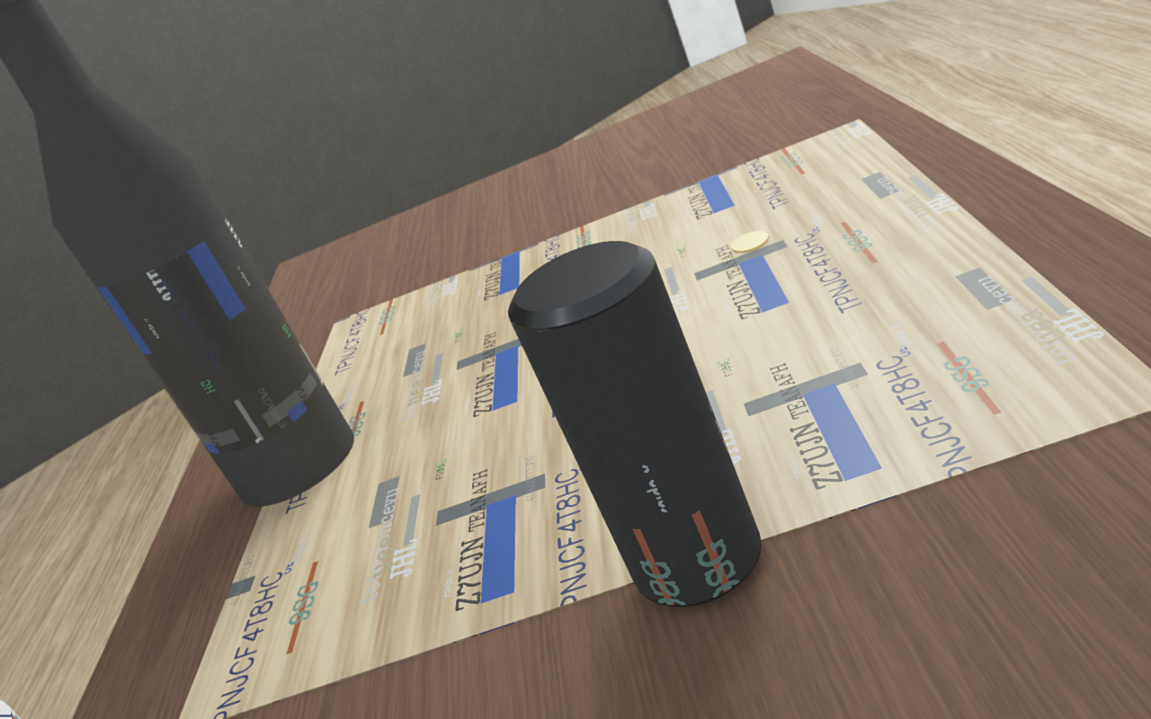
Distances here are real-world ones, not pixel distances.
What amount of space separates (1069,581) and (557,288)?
0.19 m

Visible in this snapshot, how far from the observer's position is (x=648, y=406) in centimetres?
33.1

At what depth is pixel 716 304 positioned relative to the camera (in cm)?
57.5

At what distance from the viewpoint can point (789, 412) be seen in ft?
1.50

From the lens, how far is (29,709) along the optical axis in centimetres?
163.0

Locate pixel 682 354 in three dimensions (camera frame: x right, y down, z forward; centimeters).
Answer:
(3.6, -0.2, 33.8)

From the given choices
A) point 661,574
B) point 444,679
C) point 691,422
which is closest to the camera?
point 691,422

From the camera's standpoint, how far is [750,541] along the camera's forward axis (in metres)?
0.37

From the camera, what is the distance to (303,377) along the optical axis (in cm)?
56.5

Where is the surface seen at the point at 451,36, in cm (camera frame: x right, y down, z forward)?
(-36.7, -96.0, 296.9)

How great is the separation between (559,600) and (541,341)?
13.5 centimetres

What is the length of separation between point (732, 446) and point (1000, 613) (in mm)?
152

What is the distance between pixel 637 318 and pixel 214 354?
11.64 inches

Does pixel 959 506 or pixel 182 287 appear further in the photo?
pixel 182 287

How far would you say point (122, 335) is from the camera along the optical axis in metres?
2.62

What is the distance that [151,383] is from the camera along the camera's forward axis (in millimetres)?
2686

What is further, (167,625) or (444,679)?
(167,625)
